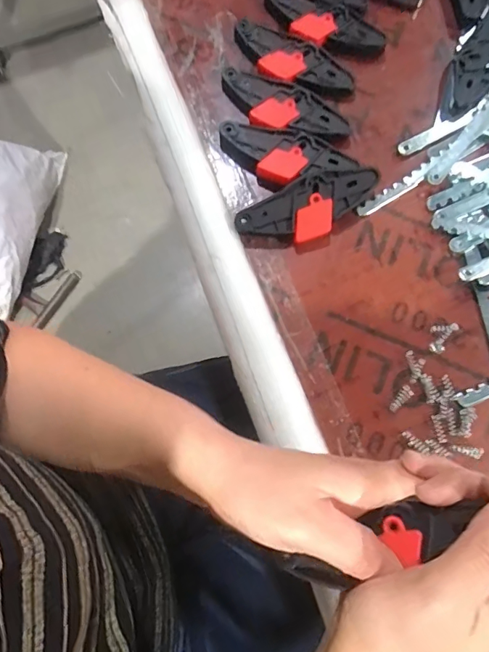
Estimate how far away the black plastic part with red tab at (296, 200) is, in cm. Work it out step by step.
Opposite edges: (256, 236), (373, 168)
Physical size ≈ 11.4 cm
Size in pixels = √((373 - 256)² + (236 - 168)²) = 135 px
Focal length ≈ 450 px
Depth = focal length · physical size / size in pixels = 450 · 11.4 / 135 = 38.0 cm
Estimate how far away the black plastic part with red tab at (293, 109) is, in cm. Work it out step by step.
Opposite edges: (222, 90), (349, 124)
Physical size ≈ 11.7 cm
Size in pixels = √((349 - 222)² + (124 - 90)²) = 131 px
Depth = focal length · physical size / size in pixels = 450 · 11.7 / 131 = 40.2 cm
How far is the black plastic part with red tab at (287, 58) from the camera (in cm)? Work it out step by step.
Opposite edges: (234, 38), (354, 83)
Physical size ≈ 11.8 cm
Size in pixels = √((354 - 234)² + (83 - 38)²) = 128 px
Depth = focal length · physical size / size in pixels = 450 · 11.8 / 128 = 41.5 cm
